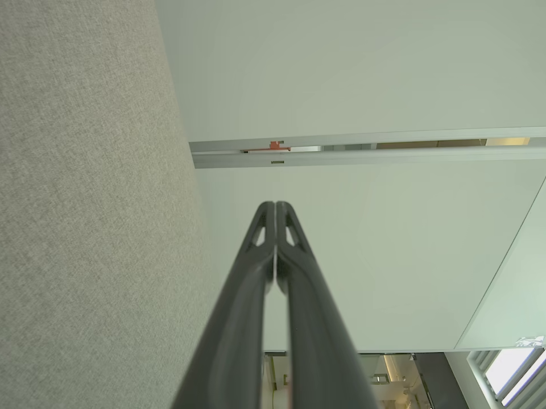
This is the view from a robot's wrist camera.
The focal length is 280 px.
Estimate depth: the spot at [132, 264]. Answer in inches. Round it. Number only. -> 10
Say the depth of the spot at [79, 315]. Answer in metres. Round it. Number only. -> 0.19
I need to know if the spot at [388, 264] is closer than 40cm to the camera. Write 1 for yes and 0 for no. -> 0
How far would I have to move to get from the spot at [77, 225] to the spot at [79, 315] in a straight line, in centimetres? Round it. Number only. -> 6
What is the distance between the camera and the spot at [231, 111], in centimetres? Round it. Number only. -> 68
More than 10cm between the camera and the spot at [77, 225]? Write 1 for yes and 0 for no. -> 1
